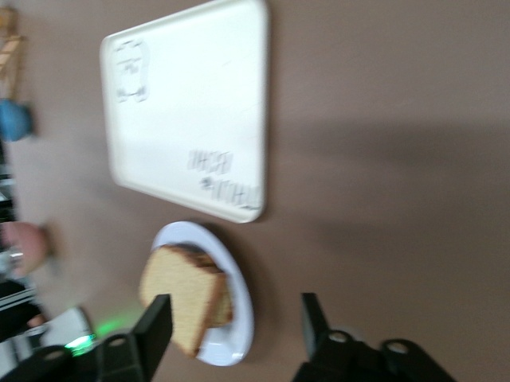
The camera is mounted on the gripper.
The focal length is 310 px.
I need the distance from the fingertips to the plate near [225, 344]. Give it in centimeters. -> about 31.6 cm
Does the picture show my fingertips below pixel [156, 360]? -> no
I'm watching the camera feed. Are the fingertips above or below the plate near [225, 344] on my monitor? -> above
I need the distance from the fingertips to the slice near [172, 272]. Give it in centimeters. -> about 29.3 cm
